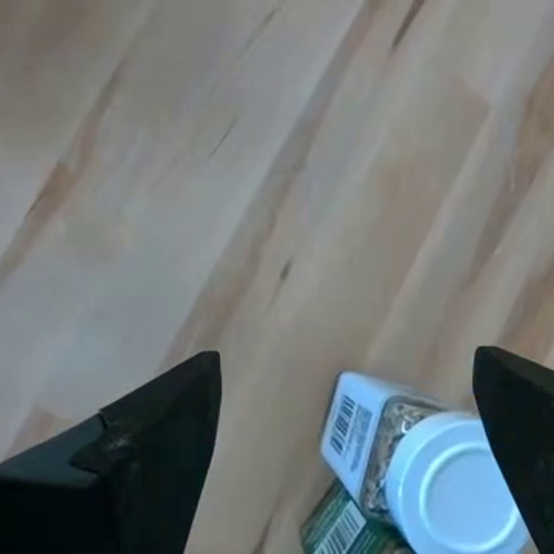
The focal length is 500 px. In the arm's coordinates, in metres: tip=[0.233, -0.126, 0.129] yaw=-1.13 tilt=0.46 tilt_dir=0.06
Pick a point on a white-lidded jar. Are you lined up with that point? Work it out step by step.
White-lidded jar: at (448, 485)
Where the gripper would land: (267, 341)
Offset right in the picture ≈ 0.040 m
Offset up in the picture ≈ -0.039 m
Picture right, in the arm's axes = (cos(yaw), sin(yaw)) = (cos(-1.13), sin(-1.13)) = (0.427, -0.904)
Picture up, in the arm's axes = (-sin(yaw), cos(yaw)) = (0.904, 0.427)
Move = offset right × picture right + offset up × picture up = 0.040 × (0.427, -0.904) + (-0.039) × (0.904, 0.427) = (-0.018, -0.053) m
New position = tip + move = (0.233, -0.126) + (-0.018, -0.053) = (0.215, -0.179) m
Length of the move = √((-0.018)² + (-0.053)²) = 0.056 m
Lined up (within 0.02 m)? 0.056 ≥ 0.02, so no
